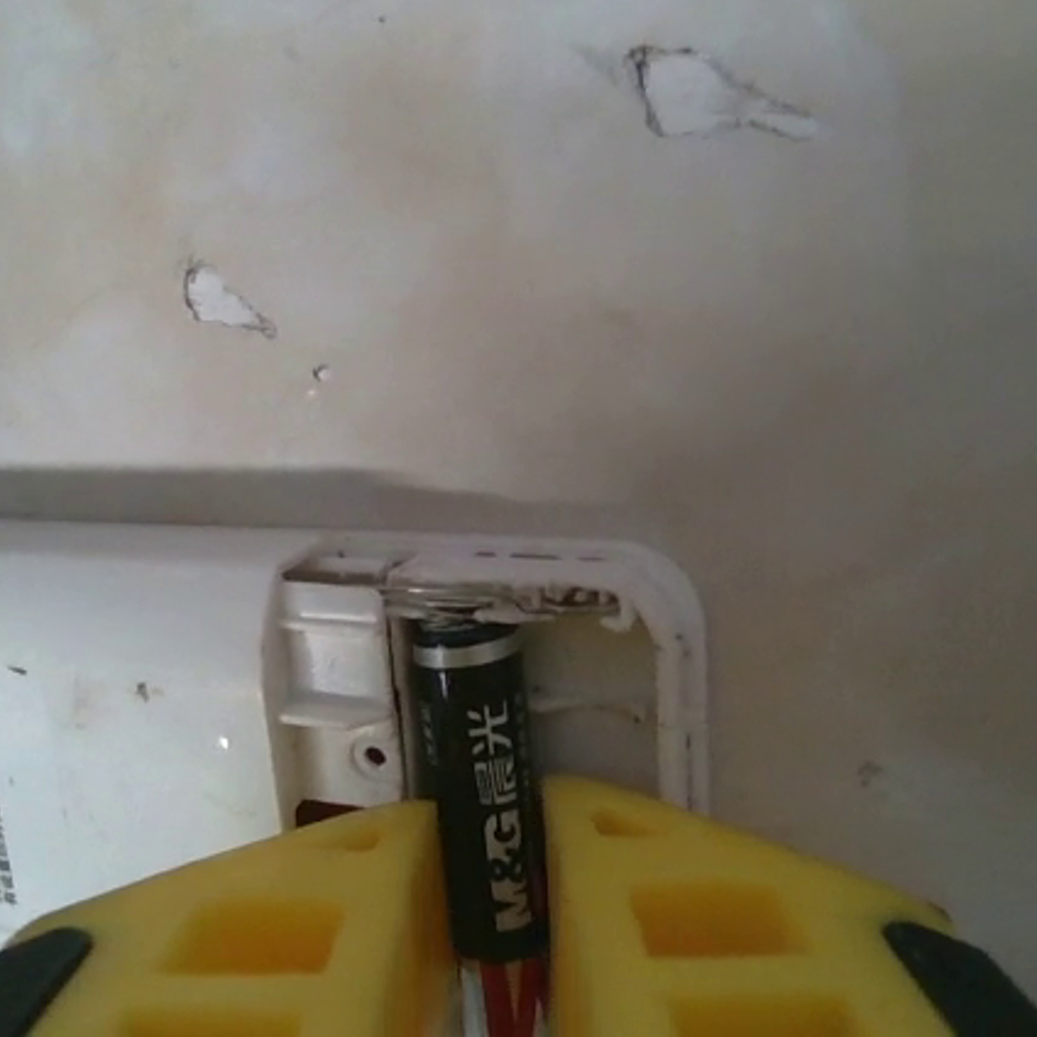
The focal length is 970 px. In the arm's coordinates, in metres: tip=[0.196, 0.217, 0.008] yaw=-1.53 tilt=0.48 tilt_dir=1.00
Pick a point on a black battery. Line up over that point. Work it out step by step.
Black battery: pixel (480, 805)
Going straight down, the gripper lands at: (483, 824)
Offset right in the image ≈ 0.002 m
Offset up in the image ≈ 0.006 m
Image right, in the arm's axes = (cos(yaw), sin(yaw)) = (cos(-1.53), sin(-1.53)) = (0.041, -0.999)
Image up, in the arm's axes = (-sin(yaw), cos(yaw)) = (0.999, 0.041)
Move = offset right * image right + offset up * image up = 0.002 * (0.041, -0.999) + 0.006 * (0.999, 0.041) = (0.006, -0.002) m
Goal = tip + move = (0.196, 0.217) + (0.006, -0.002) = (0.202, 0.215) m
Distance to move = sqrt(0.006^2 + (-0.002)^2) = 0.006 m
Already lined up (within 0.02 m)? 0.006 < 0.02, so yes
